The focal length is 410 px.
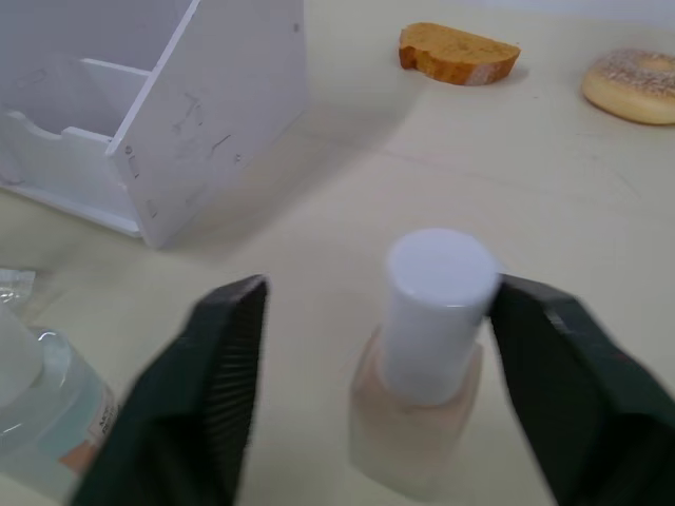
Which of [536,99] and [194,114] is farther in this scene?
[536,99]

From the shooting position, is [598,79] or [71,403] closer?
[71,403]

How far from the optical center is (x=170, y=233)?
0.798 ft

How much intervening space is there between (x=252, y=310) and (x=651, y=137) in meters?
0.36

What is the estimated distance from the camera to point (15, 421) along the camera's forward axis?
95mm

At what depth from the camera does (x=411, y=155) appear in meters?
0.30

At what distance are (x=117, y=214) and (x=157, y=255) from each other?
0.03m

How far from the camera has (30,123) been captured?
0.721ft

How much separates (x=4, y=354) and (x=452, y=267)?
9.7cm

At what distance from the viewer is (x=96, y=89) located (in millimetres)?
255

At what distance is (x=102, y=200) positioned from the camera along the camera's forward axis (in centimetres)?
23.2

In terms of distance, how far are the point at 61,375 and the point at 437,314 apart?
9.4 centimetres

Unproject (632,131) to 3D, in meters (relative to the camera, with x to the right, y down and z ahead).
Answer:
(0.231, -0.093, 0.324)

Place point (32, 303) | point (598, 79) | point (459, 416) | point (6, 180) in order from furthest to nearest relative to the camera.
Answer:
point (598, 79), point (6, 180), point (32, 303), point (459, 416)

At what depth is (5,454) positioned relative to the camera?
3.91 inches

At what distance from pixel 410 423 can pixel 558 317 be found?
0.05 meters

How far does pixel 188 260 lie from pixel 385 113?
0.20m

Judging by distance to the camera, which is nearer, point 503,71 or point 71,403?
point 71,403

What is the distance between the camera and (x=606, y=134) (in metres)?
0.32

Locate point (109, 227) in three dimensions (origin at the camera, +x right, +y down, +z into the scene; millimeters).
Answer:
(-135, -13, 241)

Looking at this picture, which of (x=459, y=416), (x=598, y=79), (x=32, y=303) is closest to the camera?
(x=459, y=416)

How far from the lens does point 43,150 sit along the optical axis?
225mm

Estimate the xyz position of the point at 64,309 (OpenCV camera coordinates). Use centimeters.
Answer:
(-14.0, 3.1, 20.9)
